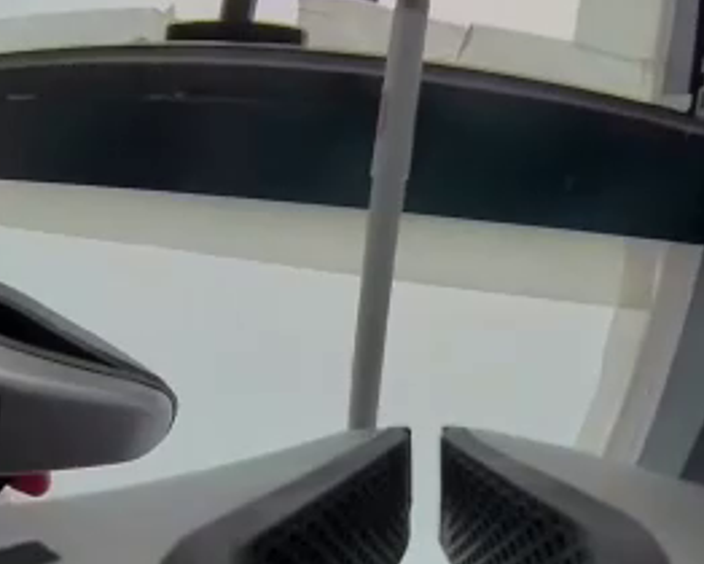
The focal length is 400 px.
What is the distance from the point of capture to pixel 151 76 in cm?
25.7

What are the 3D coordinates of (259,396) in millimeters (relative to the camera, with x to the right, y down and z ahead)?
(-95, 116, 415)

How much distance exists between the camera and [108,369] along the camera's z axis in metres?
0.141

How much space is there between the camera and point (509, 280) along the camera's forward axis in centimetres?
34.5

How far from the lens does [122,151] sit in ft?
0.914

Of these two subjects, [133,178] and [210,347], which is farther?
[210,347]

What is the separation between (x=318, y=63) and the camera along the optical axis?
245 mm

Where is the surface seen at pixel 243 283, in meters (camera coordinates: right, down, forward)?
(-0.098, 0.002, 0.370)

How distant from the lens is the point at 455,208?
0.886ft

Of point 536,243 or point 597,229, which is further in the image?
point 536,243

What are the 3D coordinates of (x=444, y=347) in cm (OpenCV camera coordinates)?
(8.6, 6.3, 37.7)

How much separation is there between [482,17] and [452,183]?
6.24 inches

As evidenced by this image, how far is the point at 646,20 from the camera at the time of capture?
260 mm

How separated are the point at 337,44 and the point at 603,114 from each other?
20.5 cm

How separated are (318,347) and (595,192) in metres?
0.276

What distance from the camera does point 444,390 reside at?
1.299 ft

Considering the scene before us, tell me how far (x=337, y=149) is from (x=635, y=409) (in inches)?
15.57

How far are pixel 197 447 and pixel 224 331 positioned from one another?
161 millimetres

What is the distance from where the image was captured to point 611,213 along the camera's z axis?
0.847 feet

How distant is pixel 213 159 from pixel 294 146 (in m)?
0.058

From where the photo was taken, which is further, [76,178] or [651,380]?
[651,380]
